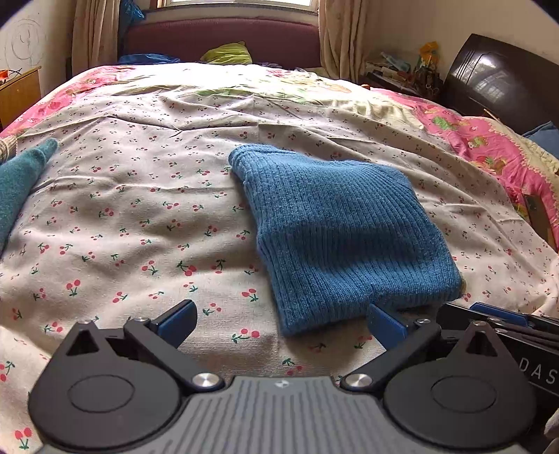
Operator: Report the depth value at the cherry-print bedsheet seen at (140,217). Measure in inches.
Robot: Somewhere near 10.0 in.
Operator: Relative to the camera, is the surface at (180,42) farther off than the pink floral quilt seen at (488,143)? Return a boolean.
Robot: True
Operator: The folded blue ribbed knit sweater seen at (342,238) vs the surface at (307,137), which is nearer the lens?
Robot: I'd say the folded blue ribbed knit sweater seen at (342,238).
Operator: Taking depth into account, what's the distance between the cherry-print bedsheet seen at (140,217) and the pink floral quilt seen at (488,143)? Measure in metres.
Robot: About 0.934 m apart.
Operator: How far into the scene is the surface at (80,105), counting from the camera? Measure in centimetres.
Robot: Close to 40.2 cm.
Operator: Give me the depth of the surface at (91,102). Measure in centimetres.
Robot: Looks like 41.8 cm.
